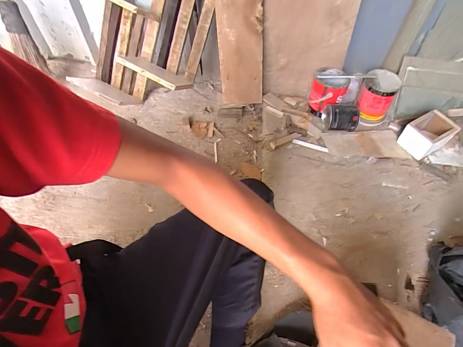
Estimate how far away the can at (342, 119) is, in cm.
110.1
